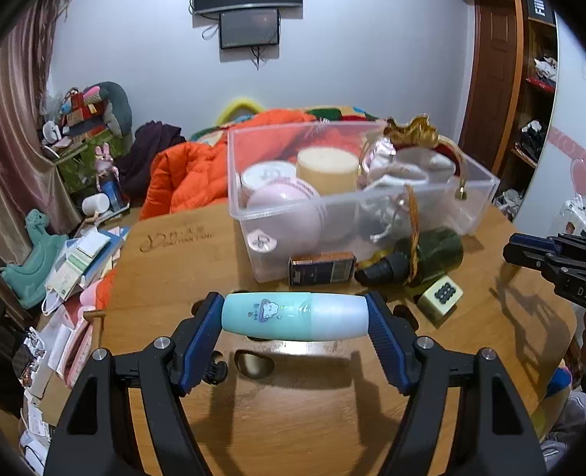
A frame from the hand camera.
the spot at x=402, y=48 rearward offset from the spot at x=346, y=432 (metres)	1.2
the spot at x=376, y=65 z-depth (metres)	1.4
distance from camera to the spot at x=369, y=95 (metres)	1.6
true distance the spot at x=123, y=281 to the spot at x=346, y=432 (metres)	0.2
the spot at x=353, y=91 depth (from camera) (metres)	1.6
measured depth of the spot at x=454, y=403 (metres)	0.1
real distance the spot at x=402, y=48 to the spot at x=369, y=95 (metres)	0.6
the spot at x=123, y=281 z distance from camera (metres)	0.2
